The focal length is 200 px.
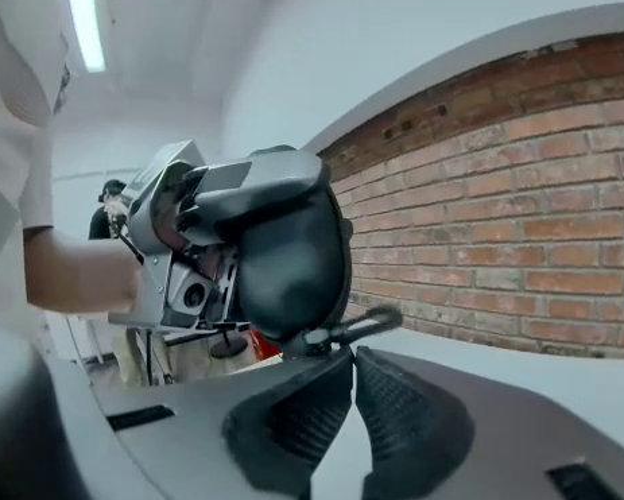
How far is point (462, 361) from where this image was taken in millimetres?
337

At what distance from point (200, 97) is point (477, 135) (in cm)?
309.4

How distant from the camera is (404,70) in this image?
0.357 metres

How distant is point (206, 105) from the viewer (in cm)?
224.4

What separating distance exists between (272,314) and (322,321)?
1.04 inches

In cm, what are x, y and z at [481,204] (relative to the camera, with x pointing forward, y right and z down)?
(37.6, 40.4, -11.4)

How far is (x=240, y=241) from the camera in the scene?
12.5cm

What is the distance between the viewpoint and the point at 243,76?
1.461 m

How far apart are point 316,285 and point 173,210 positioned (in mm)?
113

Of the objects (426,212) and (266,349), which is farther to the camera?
(266,349)

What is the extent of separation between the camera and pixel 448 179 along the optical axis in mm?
444

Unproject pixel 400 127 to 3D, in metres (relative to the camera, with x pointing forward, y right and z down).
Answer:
(0.540, 0.266, -0.393)

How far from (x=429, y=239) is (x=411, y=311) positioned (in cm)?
25.1

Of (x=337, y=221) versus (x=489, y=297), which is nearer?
(x=337, y=221)

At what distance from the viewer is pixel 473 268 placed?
16.19 inches

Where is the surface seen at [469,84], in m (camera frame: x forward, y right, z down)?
(0.333, 0.381, -0.439)

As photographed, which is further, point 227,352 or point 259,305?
point 227,352

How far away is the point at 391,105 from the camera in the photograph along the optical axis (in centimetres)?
50.8

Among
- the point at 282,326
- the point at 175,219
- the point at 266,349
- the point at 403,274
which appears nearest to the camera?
the point at 282,326

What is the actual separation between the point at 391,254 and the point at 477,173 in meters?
0.365

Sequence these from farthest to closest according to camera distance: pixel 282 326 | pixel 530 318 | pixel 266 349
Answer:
pixel 266 349, pixel 530 318, pixel 282 326

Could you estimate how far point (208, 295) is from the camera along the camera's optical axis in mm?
148

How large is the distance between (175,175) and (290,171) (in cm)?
9.1
